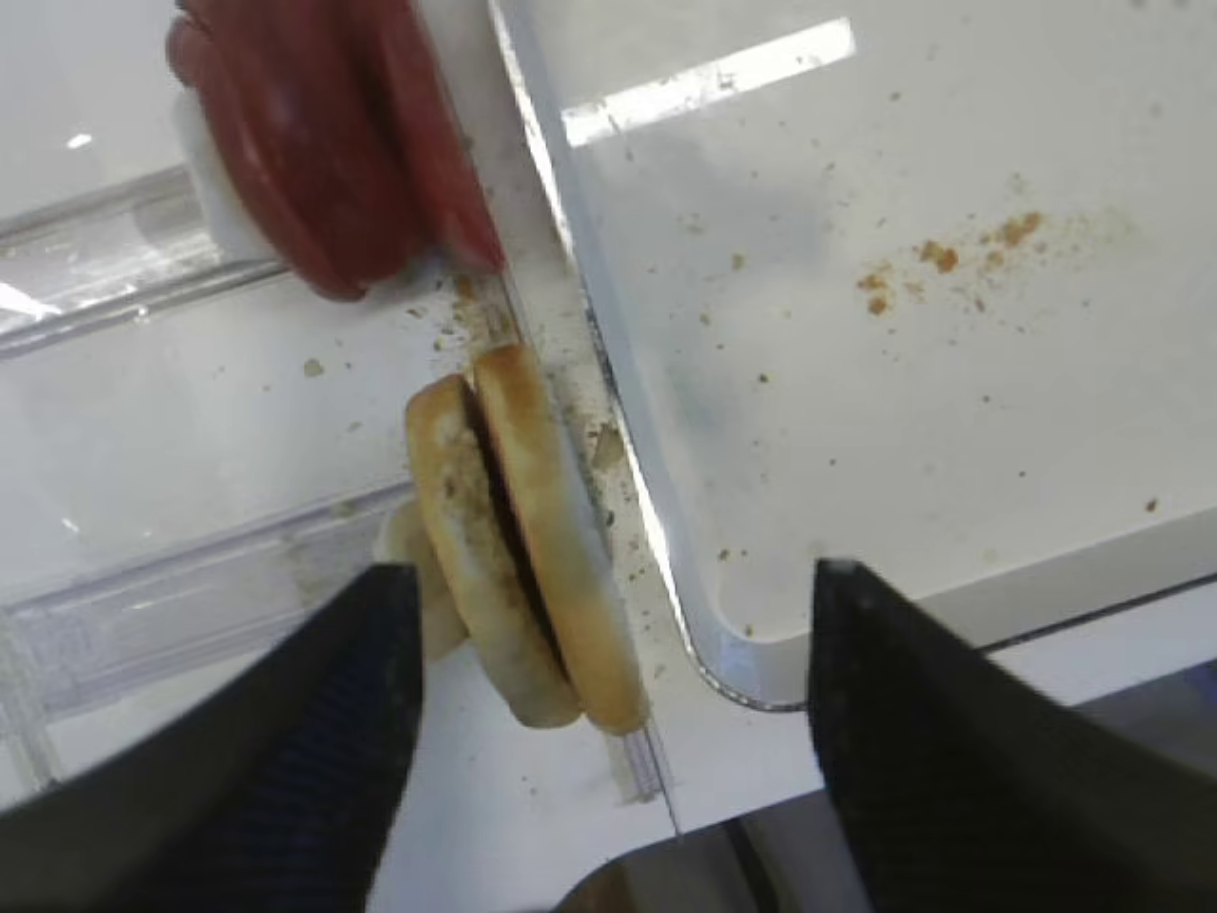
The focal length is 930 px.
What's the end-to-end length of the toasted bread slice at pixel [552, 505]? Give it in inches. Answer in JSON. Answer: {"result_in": 3.3}
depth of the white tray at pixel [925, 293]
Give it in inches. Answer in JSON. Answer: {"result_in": 10.8}
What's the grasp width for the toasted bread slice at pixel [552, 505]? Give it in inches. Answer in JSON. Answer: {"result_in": 0.6}
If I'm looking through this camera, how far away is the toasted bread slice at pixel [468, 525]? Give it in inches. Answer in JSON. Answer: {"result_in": 7.5}
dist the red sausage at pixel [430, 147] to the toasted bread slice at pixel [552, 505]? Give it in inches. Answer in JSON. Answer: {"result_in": 3.3}
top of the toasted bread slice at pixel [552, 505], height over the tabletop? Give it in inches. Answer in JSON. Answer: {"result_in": 3.9}
